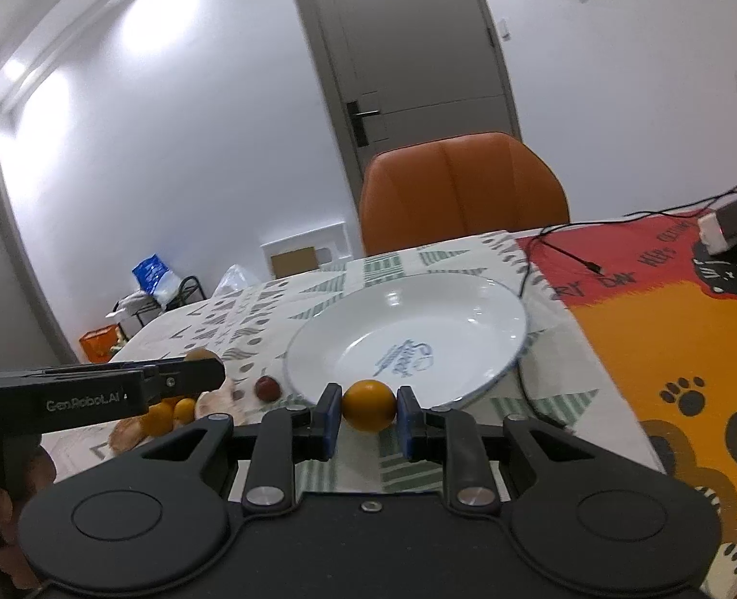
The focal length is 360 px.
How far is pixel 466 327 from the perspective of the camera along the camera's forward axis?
1.054 feet

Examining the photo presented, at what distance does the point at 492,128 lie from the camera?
1.527 metres

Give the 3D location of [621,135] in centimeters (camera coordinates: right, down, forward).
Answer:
(71.2, -47.0, 75.2)

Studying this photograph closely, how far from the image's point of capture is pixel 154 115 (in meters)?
1.539

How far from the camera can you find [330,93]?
150.5 cm

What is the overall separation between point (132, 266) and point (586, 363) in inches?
94.36

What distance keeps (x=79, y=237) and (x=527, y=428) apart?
2729 mm

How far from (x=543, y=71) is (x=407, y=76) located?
652mm

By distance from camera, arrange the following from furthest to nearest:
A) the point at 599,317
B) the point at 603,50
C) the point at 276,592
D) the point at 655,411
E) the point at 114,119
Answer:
the point at 114,119 > the point at 603,50 > the point at 599,317 > the point at 655,411 > the point at 276,592

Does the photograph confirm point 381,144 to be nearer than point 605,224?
No

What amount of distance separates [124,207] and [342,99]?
1440 mm

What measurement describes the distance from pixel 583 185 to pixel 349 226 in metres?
1.123

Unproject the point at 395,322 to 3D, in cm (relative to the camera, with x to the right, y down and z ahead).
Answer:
(2.7, 2.3, 36.6)

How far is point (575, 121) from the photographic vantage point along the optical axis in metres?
0.986

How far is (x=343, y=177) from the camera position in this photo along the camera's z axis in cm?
168.4

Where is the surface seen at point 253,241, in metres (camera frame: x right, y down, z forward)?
(-0.616, -0.311, 1.844)

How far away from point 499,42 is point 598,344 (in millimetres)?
1715

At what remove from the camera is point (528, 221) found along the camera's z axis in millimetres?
746

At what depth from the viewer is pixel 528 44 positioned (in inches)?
42.13

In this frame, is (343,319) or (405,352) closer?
(405,352)

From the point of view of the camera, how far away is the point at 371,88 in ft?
4.879

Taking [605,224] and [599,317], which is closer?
[599,317]

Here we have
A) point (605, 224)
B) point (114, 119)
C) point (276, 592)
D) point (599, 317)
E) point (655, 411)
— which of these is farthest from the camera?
point (114, 119)
